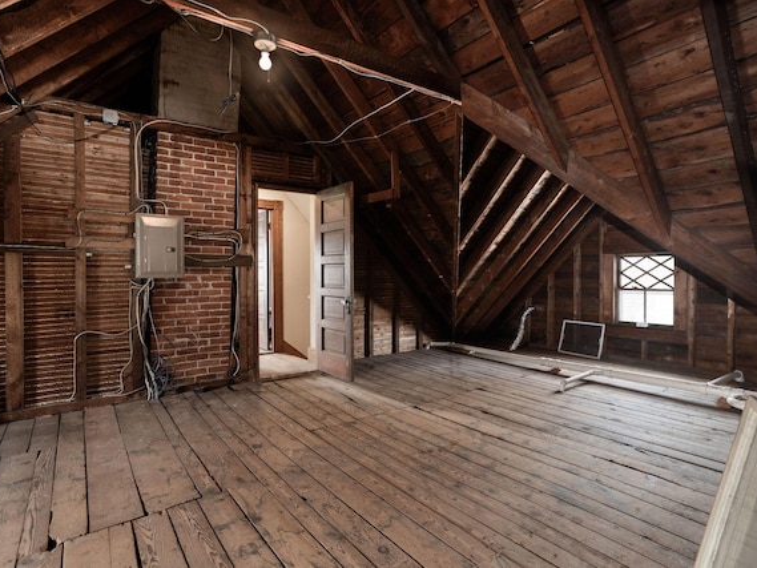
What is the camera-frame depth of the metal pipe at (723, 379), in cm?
442.2
